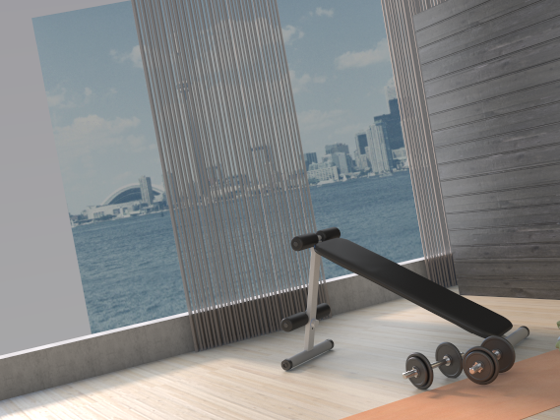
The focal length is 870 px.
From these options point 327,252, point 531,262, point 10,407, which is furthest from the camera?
point 531,262

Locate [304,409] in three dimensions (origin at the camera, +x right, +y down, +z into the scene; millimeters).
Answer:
(114, 919, 3999)

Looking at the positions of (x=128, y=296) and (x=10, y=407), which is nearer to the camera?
(x=10, y=407)

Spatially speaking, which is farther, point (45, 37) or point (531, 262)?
point (45, 37)

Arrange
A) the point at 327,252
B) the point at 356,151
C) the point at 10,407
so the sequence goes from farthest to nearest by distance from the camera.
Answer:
the point at 356,151 > the point at 10,407 > the point at 327,252

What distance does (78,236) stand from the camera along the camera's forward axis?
36.7 metres

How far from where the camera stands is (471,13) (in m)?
5.92

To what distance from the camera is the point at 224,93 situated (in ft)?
20.9

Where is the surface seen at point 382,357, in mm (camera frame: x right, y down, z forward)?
(571, 824, 4827)

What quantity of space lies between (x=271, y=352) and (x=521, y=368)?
2.02 meters

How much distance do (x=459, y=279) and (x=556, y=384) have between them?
2.95 metres

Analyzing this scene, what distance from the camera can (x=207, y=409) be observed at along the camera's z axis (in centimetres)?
437

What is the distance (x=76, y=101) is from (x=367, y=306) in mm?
31470

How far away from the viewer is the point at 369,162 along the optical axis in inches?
1403

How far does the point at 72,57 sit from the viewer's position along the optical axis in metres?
36.5

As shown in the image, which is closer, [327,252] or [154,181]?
[327,252]

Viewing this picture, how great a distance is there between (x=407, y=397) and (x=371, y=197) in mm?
32011

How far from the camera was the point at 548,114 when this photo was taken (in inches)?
213

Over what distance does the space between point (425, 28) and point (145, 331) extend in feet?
9.81

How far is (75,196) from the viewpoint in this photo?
3670 cm

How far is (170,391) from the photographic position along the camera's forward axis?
4.97 metres

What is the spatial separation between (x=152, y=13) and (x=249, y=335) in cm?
238

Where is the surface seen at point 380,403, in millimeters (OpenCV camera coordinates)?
(447, 863, 3848)
